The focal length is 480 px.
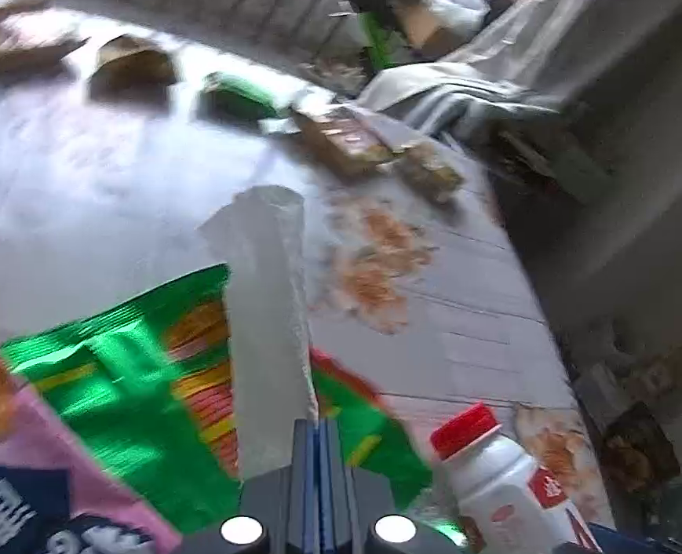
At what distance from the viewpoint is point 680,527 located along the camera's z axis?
3.899ft

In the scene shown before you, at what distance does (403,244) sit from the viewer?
425 mm

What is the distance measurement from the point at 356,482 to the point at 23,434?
0.452ft

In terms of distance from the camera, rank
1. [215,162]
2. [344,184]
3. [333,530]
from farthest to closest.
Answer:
[344,184] > [215,162] > [333,530]

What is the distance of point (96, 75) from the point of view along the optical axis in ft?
1.163

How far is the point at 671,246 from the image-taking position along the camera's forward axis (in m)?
1.328

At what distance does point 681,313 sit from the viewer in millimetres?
1490

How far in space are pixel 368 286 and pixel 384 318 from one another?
0.093 ft

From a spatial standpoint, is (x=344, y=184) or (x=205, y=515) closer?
(x=205, y=515)

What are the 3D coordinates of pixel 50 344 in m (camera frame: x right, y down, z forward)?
(-0.129, 0.028, 0.186)

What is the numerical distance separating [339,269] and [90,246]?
0.574 feet

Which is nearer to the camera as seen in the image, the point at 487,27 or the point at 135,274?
the point at 135,274

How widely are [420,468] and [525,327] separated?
0.274 m

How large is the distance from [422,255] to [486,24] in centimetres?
119.4

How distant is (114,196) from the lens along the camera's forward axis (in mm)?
278

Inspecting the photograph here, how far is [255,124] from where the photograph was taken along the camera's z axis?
1.411 ft

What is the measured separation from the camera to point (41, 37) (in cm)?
31.9

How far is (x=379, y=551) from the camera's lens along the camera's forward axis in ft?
0.239

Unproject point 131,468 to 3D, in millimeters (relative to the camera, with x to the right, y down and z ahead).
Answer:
(-85, 77, 174)

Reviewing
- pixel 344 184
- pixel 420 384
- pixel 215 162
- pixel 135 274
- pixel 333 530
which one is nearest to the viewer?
pixel 333 530

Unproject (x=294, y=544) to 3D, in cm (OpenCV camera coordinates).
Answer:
(-0.7, 4.5, 7.3)

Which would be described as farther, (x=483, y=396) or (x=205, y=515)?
(x=483, y=396)

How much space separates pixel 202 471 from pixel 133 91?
0.323 m
